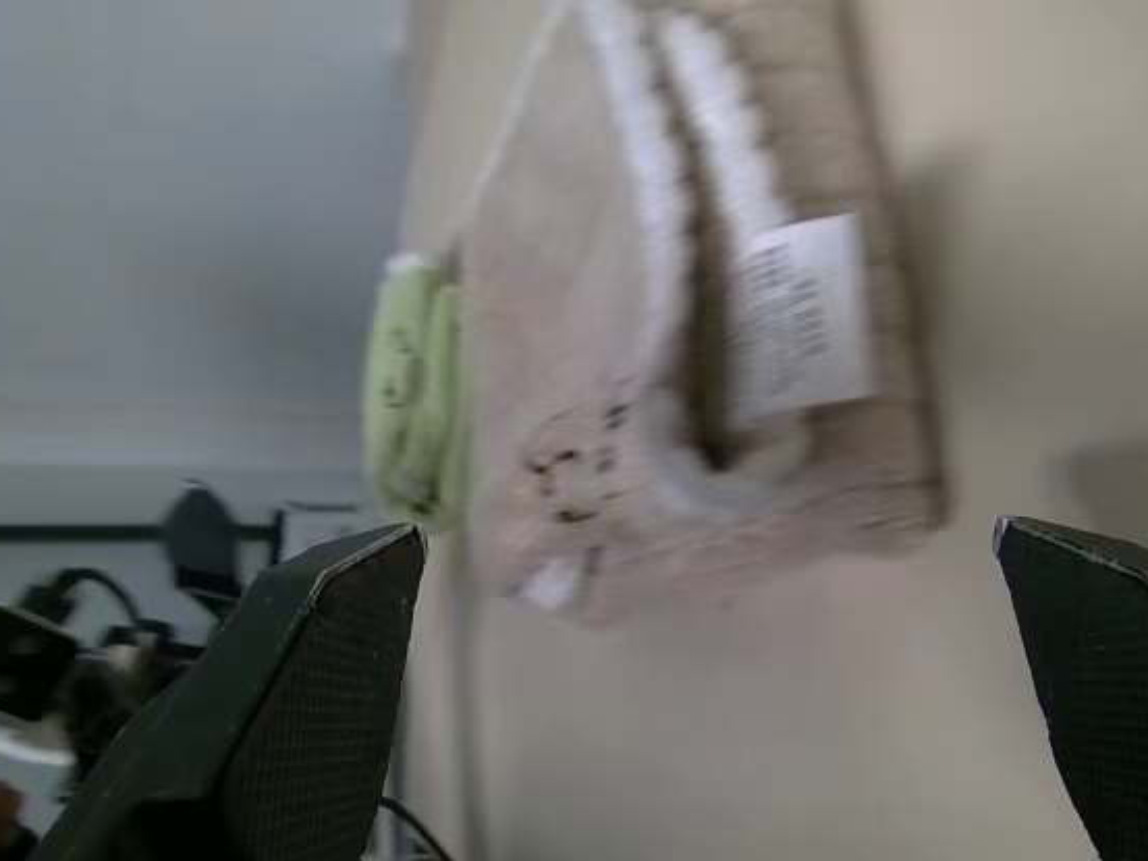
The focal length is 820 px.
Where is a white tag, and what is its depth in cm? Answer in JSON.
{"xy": [804, 316], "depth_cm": 11.7}
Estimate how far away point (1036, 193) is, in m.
0.11
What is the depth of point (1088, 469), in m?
0.11
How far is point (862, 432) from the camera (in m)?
0.12
